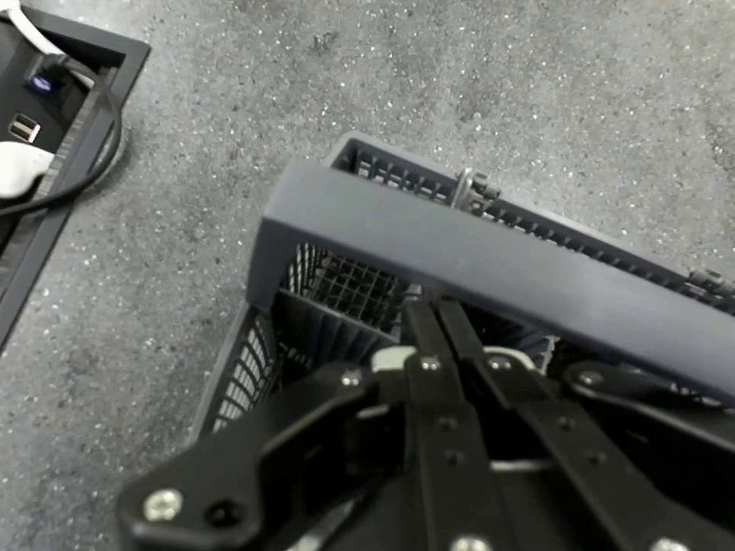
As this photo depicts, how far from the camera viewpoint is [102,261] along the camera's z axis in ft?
1.06

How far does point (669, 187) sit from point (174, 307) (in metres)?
0.33

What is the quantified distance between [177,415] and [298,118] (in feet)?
0.67

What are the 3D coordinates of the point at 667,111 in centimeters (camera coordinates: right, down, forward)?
(21.0, -11.6, 41.2)

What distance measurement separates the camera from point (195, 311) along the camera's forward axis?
0.32 m

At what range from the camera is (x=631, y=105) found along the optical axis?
0.41 m

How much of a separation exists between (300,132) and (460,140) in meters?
0.11

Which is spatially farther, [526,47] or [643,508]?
[526,47]

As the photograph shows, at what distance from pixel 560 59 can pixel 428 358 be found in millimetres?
356

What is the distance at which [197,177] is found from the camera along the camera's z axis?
1.144 feet

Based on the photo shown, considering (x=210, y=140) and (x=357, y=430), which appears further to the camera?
(x=210, y=140)

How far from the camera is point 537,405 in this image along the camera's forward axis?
0.11m

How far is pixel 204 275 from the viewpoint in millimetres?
329

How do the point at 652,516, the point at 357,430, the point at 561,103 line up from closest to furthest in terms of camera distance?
the point at 652,516
the point at 357,430
the point at 561,103

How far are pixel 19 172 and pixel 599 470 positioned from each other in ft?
1.20

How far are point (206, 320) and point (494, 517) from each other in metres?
0.27

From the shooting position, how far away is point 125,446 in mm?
296

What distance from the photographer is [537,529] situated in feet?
0.28

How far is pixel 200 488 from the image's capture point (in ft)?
0.28

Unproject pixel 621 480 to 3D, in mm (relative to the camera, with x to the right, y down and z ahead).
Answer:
(37, 30, 85)

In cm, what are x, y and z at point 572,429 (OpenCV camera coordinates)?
(3.5, 2.6, 9.9)

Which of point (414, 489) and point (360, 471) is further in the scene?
point (360, 471)

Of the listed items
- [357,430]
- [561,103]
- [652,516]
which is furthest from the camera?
[561,103]
